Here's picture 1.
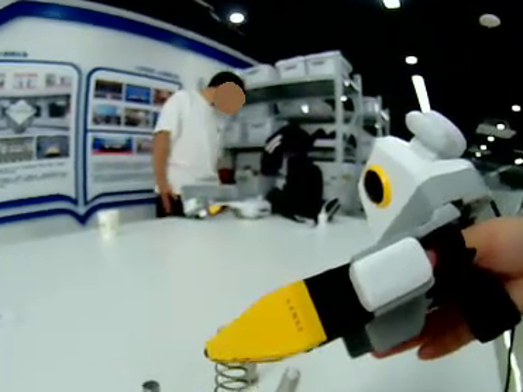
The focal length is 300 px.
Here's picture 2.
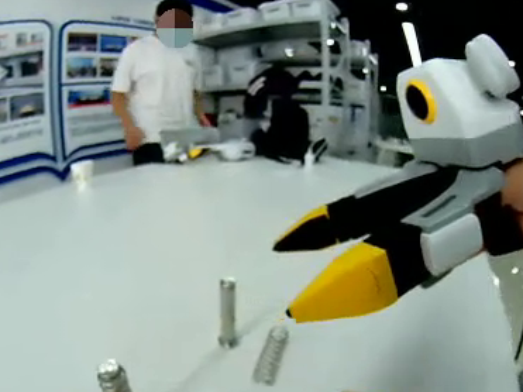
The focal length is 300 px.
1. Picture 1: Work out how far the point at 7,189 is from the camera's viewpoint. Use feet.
4.9ft
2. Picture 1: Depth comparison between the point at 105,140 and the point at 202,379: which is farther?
the point at 105,140
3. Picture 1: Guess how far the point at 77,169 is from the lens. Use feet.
6.4ft
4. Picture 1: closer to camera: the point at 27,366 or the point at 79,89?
the point at 27,366
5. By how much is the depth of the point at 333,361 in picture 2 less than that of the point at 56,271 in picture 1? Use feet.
1.0ft
